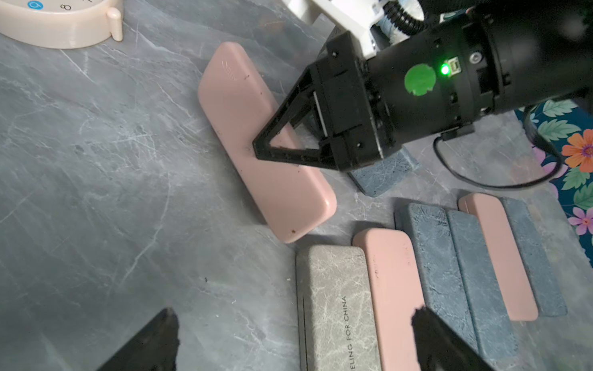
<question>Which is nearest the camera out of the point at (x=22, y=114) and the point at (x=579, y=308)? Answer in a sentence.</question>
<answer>For the point at (x=22, y=114) versus the point at (x=579, y=308), closer to the camera is the point at (x=22, y=114).</answer>
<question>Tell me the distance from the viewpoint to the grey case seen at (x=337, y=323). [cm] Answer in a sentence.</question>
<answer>The grey case seen at (x=337, y=323) sits 24.3 centimetres from the camera.</answer>
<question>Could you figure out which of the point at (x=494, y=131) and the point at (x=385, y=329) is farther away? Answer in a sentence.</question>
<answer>Comparing the point at (x=385, y=329) and the point at (x=494, y=131), the more distant object is the point at (x=494, y=131).</answer>
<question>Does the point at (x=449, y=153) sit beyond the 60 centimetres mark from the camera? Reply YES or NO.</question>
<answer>NO</answer>
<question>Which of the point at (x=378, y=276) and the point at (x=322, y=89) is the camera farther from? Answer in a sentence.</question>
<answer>Ranking the point at (x=378, y=276) and the point at (x=322, y=89) by depth, the farther comes out as the point at (x=378, y=276).</answer>
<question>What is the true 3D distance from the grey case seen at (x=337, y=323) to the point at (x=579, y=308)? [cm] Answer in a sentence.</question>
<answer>The segment joining the grey case seen at (x=337, y=323) and the point at (x=579, y=308) has a length of 50.1 centimetres.</answer>
